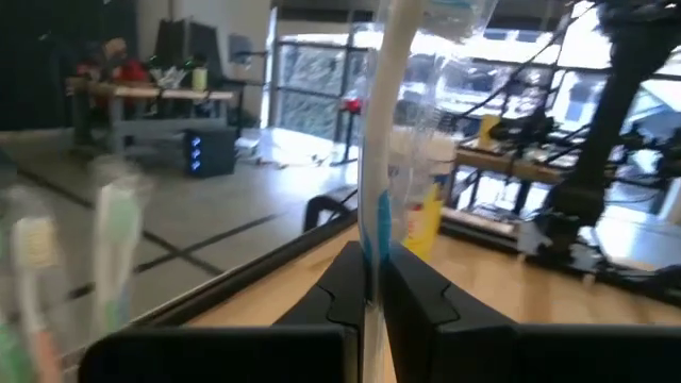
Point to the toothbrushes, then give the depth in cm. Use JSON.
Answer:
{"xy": [36, 245], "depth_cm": 19.2}

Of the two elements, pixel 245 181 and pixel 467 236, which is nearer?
pixel 467 236

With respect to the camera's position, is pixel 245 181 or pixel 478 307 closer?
pixel 478 307

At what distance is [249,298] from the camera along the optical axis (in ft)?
1.39

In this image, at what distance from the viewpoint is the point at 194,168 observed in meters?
3.63

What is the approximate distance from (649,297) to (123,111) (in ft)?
12.51

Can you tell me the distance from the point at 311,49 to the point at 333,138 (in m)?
1.31

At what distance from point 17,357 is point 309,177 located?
4.15 metres

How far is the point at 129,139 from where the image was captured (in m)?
3.47

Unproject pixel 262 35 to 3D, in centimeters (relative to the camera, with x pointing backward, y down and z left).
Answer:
(-469.2, -217.7, 110.1)

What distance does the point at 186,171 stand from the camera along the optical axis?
385.1cm

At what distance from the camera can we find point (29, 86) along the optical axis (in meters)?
3.49

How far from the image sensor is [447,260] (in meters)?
0.60

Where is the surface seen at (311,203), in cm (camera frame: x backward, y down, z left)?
(-70.1, 1.8, 6.4)

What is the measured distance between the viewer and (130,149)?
355.1 cm

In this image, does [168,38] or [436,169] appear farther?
[168,38]

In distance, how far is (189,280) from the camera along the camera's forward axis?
195.6 centimetres

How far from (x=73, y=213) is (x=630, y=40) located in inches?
126.56
